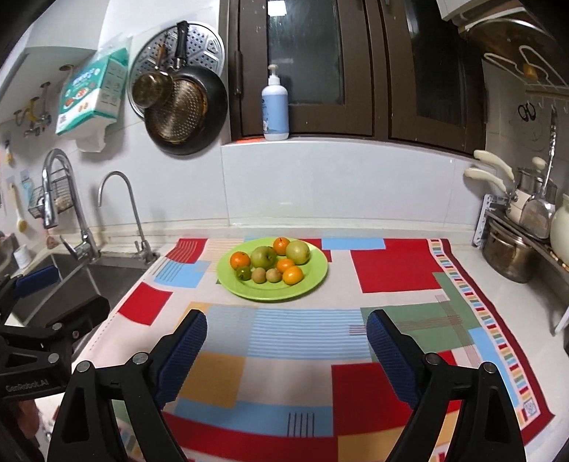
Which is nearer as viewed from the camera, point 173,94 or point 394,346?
point 394,346

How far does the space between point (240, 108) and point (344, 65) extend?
0.937 ft

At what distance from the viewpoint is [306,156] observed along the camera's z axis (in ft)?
1.60

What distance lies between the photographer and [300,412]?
189mm

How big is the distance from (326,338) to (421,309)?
0.18 meters

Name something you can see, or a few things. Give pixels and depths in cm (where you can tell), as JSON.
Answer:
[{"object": "white kettle", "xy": [566, 233]}, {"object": "lime-green plate", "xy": [272, 294], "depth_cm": 36.4}, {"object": "small green fruit", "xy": [243, 272], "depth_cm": 41.2}]

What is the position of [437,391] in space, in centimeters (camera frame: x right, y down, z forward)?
(5.0, 5.1, 4.7)

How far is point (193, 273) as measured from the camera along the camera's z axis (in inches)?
17.69

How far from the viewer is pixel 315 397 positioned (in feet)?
0.68

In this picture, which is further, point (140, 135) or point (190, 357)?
point (140, 135)

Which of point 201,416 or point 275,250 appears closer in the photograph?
point 201,416

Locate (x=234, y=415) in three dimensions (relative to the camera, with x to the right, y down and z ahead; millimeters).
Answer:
(-57, 203, 185)

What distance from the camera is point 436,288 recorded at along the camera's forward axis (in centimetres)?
36.4

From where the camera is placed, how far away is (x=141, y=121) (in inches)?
18.26

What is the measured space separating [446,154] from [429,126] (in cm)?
9.1

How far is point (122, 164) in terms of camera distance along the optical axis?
1.693 feet

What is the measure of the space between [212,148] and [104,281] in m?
0.45

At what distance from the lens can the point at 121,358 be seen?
0.23 metres
